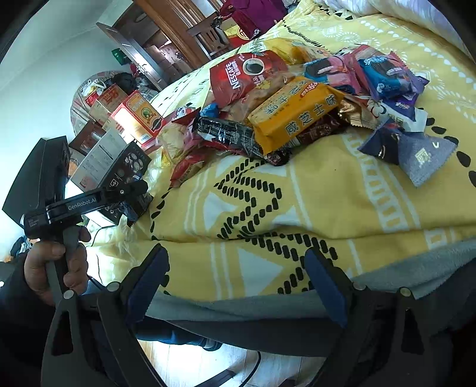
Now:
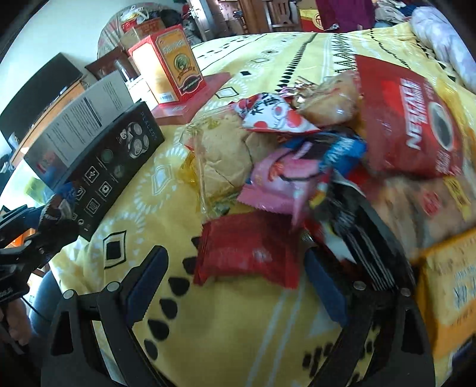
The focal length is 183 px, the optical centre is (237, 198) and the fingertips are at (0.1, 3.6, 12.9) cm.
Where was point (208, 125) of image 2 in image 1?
[164, 132]
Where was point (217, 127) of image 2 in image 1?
[168, 131]
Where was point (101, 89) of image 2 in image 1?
[106, 139]
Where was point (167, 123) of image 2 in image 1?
[150, 151]
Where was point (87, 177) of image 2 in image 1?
[112, 185]
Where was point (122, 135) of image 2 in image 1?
[126, 160]
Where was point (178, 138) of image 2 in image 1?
[158, 153]
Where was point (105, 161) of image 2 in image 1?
[120, 175]
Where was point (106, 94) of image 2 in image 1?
[110, 141]
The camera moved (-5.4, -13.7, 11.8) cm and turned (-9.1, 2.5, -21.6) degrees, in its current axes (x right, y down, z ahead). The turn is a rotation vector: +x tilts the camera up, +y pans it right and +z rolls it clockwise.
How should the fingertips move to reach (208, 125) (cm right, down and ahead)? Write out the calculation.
In image 1: (164, 132)
Lens distortion: too large to triangulate
Estimated depth ≈ 13.2 cm
Right of the camera ≈ -2.2 cm
Down from the camera ≈ -5.6 cm
Offset = (right, down, depth) - fingertips = (-2.2, -5.6, 13.2) - (0.1, 3.6, 12.9) = (-2.3, -9.2, 0.3) cm
Would closing now pinch that exact spot? no
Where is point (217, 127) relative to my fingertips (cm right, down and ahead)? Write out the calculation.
In image 1: (168, 131)
Lens distortion: too large to triangulate
Estimated depth ≈ 13.0 cm
Right of the camera ≈ -1.5 cm
Down from the camera ≈ -5.3 cm
Offset = (right, down, depth) - fingertips = (-1.5, -5.3, 13.0) - (0.1, 3.6, 12.9) = (-1.6, -8.9, 0.1) cm
Would closing now pinch that exact spot? no
